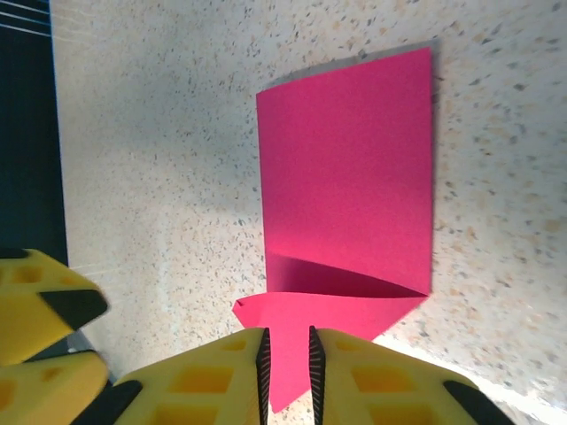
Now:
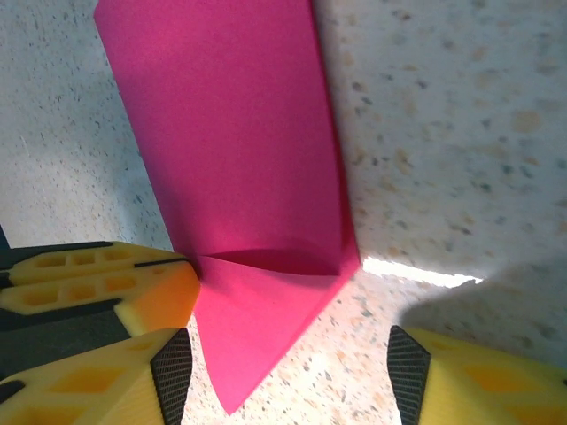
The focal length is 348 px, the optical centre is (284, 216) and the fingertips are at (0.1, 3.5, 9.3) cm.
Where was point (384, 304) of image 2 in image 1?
[438, 328]
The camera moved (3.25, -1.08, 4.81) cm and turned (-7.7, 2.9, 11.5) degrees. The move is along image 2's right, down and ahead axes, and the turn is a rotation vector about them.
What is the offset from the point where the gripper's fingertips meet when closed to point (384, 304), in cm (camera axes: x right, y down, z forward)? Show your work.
Match in image 1: (438, 328)
Lens distortion: small
Corrected for the turn = (438, 328) rotated by (7.7, -2.9, -11.5) degrees = (427, 248)
Parallax in y = 248 - 304 = -56 px
Pixels from centre = 248 - 216 = 32 px
Depth = (focal length * move down - pixels from centre * move ahead) / parallax = (348 * (-1.08) - 32 * 4.81) / (-56) = (-375.84 - 153.92) / (-56) = -529.76 / (-56) = 9.5 cm
Right of the camera = (x - centre x) * depth / focal length = (384 - 284) * 9.5 / 348 = 2.7 cm
Down from the camera = (y - centre y) * depth / focal length = (304 - 216) * 9.5 / 348 = 2.4 cm
From the fingertips = (right, down, depth) - fingertips = (2.7, 2.4, 9.5) - (0.1, 3.5, 9.3) = (2.6, -1.1, 0.2) cm
Between the fingers? maybe
